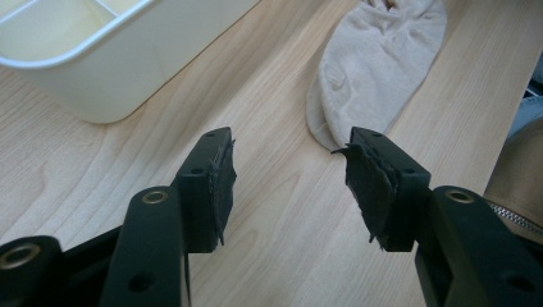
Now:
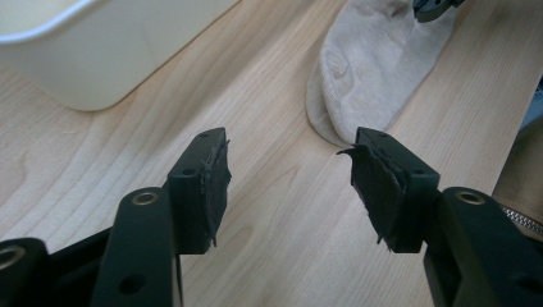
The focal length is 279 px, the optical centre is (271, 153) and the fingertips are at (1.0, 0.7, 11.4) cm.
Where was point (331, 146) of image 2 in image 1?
[330, 153]
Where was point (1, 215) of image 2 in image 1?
[23, 223]
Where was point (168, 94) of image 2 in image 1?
[176, 106]
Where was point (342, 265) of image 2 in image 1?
[342, 266]
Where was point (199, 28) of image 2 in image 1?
[204, 44]
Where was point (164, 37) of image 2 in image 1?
[173, 54]
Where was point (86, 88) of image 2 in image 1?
[102, 103]
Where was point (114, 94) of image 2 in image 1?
[126, 107]
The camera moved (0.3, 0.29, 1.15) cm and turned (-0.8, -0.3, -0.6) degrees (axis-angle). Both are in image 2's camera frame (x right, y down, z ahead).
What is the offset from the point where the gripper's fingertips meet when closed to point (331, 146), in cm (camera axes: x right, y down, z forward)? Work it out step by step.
Match in image 1: (330, 153)
Lens distortion: small
With the camera's turn undone = (330, 153) rotated by (0.8, 0.3, 0.6) degrees = (332, 150)
Parallax in y = 150 - 146 = 4 px, too small to triangulate
Depth: about 19.2 cm
Right of the camera = (x - centre x) * depth / focal length = (331 - 271) * 19.2 / 279 = 4.1 cm
Down from the camera = (y - centre y) * depth / focal length = (146 - 153) * 19.2 / 279 = -0.5 cm
From the fingertips = (right, down, depth) - fingertips = (4.1, -0.5, 19.2) - (1.0, 0.7, 11.4) = (3.1, -1.2, 7.8) cm
If I closed now, would that point be between the fingertips? no
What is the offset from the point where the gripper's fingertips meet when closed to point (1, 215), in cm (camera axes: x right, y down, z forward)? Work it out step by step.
Match in image 1: (23, 223)
Lens distortion: small
With the camera's turn undone = (23, 223) rotated by (0.8, 0.3, 0.6) degrees = (26, 216)
Parallax in x = 26 - 1 = 25 px
Pixels from centre = 26 - 271 = -245 px
Depth = (focal length * move right - pixels from centre * move ahead) / parallax = (279 * 0.3 - (-245) * 1.15) / 25 = (83.7 - (-281.75)) / 25 = 365.45 / 25 = 14.6 cm
Right of the camera = (x - centre x) * depth / focal length = (1 - 271) * 14.6 / 279 = -14.1 cm
Down from the camera = (y - centre y) * depth / focal length = (215 - 153) * 14.6 / 279 = 3.2 cm
From the fingertips = (right, down, depth) - fingertips = (-14.1, 3.2, 14.6) - (1.0, 0.7, 11.4) = (-15.1, 2.5, 3.2) cm
If I closed now, would that point be between the fingertips? no
